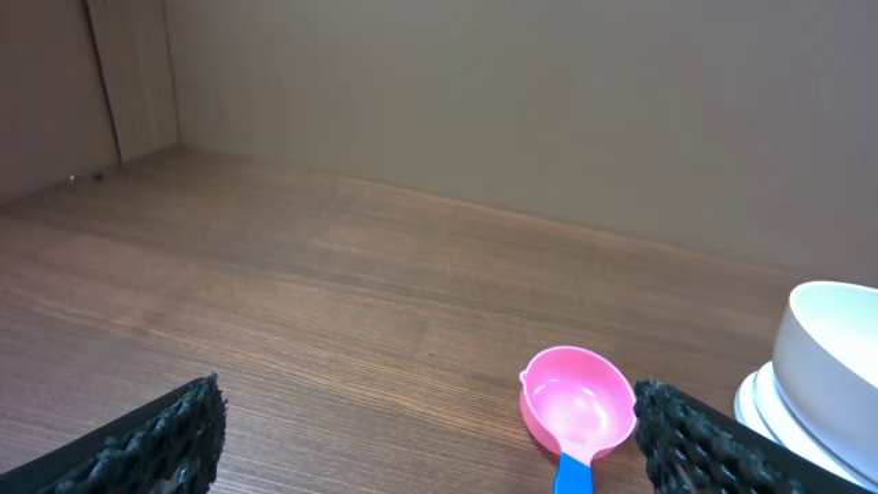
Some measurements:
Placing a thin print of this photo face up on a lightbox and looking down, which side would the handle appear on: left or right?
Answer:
Right
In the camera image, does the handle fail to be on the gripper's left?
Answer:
Yes
